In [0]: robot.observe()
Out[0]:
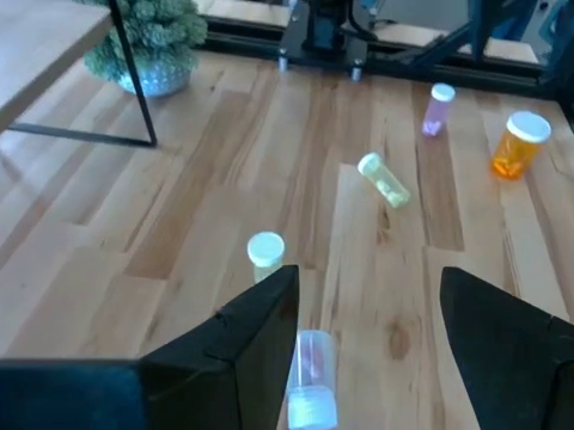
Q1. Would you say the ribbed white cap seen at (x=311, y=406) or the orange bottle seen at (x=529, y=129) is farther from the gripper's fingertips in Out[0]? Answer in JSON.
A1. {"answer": "orange bottle"}

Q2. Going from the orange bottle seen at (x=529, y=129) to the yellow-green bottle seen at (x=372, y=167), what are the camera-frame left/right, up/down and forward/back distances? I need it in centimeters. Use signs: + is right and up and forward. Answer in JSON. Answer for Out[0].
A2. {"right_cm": -16.9, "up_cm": -4.1, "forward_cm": 0.3}

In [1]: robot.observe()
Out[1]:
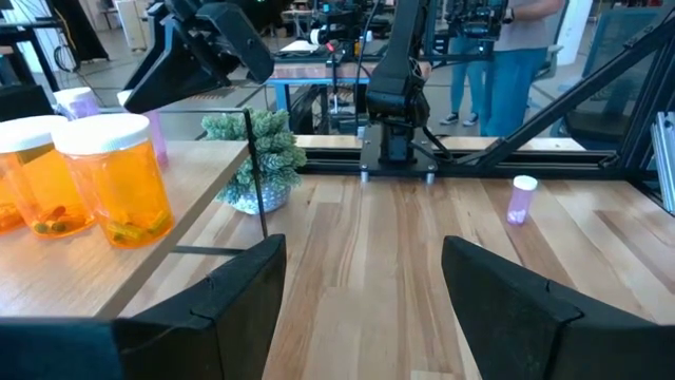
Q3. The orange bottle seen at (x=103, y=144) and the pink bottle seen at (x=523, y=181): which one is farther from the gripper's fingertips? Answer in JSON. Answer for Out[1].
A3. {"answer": "pink bottle"}

